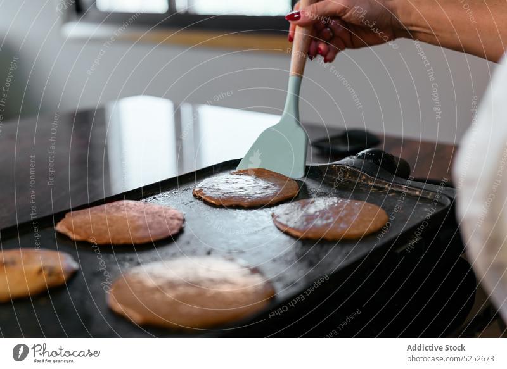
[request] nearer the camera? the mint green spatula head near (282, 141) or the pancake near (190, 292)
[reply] pancake
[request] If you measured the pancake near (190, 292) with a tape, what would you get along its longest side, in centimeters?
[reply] 11.8
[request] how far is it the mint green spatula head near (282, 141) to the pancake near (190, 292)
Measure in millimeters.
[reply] 283
